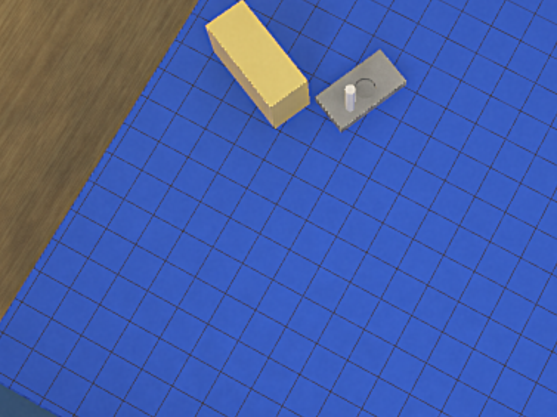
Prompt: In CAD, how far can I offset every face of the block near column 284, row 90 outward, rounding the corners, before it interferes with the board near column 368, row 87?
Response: 6 mm

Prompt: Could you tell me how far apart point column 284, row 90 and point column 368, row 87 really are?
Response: 99 mm

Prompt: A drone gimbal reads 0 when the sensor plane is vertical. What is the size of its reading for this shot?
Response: 76 deg

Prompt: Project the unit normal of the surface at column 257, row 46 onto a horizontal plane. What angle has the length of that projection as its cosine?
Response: 90 deg

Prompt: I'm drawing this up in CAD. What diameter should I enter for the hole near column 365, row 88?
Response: 21 mm

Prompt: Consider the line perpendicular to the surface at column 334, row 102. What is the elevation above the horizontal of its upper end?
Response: 89 deg

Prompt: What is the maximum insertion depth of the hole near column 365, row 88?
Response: 5 mm

